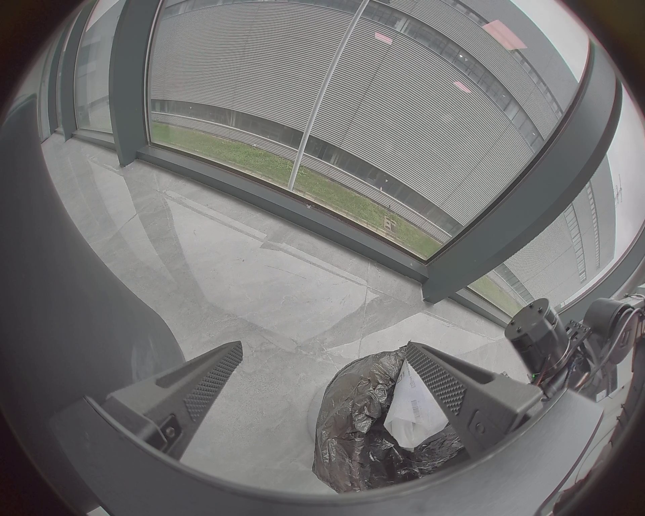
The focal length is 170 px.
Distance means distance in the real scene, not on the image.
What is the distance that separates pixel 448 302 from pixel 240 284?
2.707 ft

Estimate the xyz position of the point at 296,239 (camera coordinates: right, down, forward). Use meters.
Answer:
(-0.083, -0.062, 0.560)

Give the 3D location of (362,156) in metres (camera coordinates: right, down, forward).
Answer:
(0.115, -0.289, 0.446)

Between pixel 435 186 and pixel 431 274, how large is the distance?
1.140ft

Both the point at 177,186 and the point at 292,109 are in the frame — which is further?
the point at 177,186

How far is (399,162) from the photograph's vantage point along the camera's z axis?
0.430 metres

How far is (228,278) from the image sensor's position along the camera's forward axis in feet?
1.327

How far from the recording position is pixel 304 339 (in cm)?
39.1

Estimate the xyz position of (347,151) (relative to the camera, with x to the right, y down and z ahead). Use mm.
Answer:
(71, -304, 443)

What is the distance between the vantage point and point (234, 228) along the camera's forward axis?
492mm

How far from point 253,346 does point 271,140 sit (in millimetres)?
569

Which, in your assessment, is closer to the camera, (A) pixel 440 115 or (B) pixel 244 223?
(A) pixel 440 115

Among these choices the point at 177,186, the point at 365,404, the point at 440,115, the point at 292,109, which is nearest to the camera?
the point at 365,404

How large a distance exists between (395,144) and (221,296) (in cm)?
58.8

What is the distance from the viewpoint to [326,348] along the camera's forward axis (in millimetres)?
395

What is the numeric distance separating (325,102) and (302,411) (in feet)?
2.393

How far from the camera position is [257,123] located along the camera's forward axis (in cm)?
42.6

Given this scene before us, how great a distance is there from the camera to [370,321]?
482 millimetres

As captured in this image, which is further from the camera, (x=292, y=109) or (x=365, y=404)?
(x=292, y=109)

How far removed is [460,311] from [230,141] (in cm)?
117.1

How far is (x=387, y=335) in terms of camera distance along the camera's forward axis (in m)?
0.474

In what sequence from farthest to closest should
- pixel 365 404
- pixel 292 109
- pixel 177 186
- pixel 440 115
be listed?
1. pixel 177 186
2. pixel 292 109
3. pixel 440 115
4. pixel 365 404

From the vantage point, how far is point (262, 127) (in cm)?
43.6
